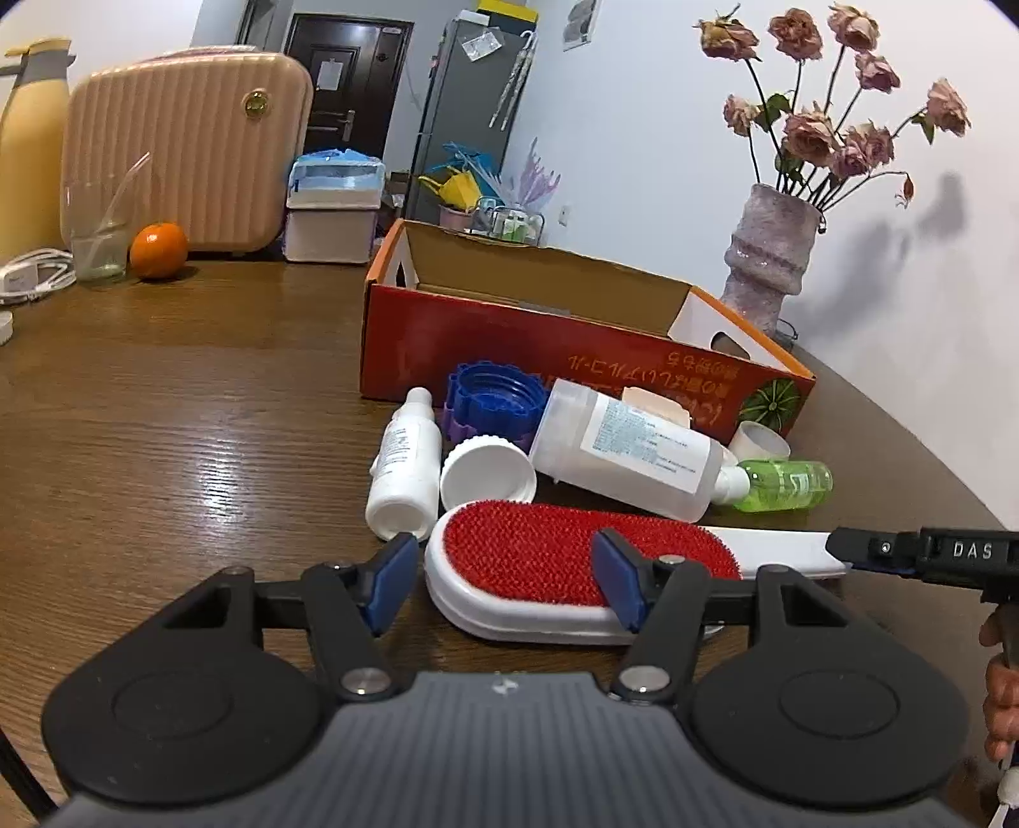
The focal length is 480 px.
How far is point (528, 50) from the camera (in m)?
2.325
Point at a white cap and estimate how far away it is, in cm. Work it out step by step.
Position in the image: (486, 475)
Endpoints: (441, 476), (532, 466)
Apparent size = √((532 − 441)² + (476 − 466)²) = 92 px
True size ≈ 3.8 cm
Depth = focal length × true size / apparent size = 480 × 3.8 / 92 = 19.8 cm
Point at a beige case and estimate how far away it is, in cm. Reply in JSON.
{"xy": [185, 152], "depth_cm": 35.3}
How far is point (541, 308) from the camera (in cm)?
48.1
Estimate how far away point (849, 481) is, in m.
0.346
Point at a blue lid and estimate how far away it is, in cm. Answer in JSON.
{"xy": [493, 397], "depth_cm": 24.8}
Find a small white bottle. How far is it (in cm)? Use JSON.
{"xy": [404, 471], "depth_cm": 18.8}
